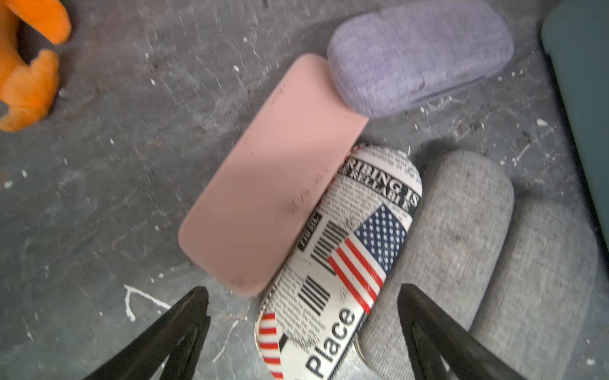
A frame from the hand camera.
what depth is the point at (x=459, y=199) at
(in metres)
~0.142 m.
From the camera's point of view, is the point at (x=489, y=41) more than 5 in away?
Yes.
